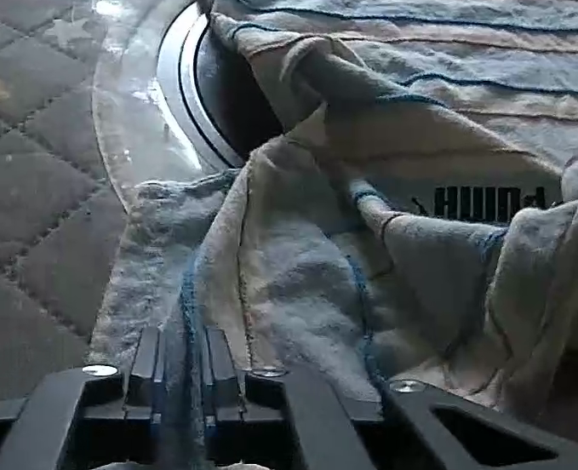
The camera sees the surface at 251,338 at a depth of 0.18 meters.
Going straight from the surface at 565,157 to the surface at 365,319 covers 0.15 meters.
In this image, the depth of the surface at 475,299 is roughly 0.18 meters.
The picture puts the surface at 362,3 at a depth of 0.35 meters.
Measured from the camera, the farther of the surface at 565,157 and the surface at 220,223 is the surface at 565,157.
